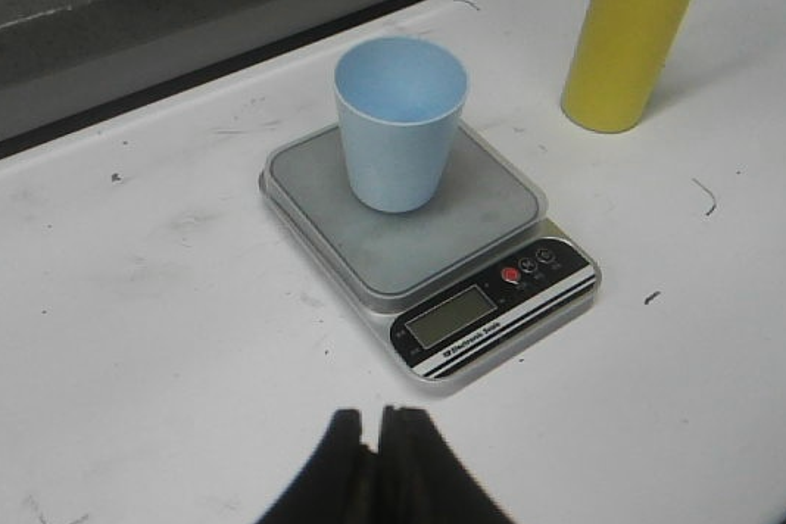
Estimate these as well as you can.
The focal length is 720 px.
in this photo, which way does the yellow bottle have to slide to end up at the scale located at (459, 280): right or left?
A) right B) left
B
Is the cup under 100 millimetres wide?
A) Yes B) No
A
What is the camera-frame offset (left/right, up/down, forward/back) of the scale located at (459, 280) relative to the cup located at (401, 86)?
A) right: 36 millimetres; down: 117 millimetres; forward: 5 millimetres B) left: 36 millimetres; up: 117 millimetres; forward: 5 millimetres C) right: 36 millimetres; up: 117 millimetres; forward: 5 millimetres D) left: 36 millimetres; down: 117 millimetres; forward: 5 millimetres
A
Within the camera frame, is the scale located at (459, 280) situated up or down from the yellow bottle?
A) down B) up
A
